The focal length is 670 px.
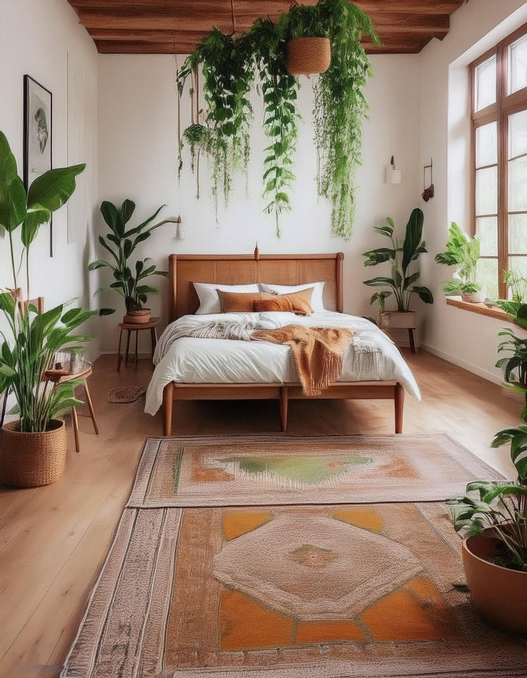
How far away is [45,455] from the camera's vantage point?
10.7 feet

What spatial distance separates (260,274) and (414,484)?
401 cm

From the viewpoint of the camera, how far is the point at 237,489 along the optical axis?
319 cm

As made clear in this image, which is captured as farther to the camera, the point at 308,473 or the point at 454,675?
the point at 308,473

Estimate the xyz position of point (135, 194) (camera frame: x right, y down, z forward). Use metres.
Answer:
(-1.34, -1.52, 7.02)

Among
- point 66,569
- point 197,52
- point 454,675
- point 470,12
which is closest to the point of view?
point 454,675

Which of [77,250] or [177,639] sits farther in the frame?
[77,250]

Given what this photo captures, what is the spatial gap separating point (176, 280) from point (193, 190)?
981 mm

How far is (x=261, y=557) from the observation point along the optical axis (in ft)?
8.14

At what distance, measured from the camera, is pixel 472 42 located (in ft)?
19.0

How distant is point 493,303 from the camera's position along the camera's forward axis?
5672mm

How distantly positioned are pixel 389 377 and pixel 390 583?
6.35ft

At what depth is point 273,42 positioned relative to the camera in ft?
9.41

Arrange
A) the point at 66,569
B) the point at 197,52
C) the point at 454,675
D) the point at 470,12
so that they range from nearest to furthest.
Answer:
the point at 454,675 < the point at 66,569 < the point at 197,52 < the point at 470,12

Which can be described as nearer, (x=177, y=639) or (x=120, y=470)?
(x=177, y=639)

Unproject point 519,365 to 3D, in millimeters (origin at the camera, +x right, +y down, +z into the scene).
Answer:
(1617, 165, 4227)

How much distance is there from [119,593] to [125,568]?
0.19 metres

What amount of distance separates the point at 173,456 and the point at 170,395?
49 centimetres

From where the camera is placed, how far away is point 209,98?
310 cm

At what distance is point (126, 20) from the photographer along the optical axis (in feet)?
19.6

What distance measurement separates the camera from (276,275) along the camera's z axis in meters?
6.94

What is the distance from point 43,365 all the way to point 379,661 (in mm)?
2230

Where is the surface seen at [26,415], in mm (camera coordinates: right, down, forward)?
(-1176, 378, 3320)
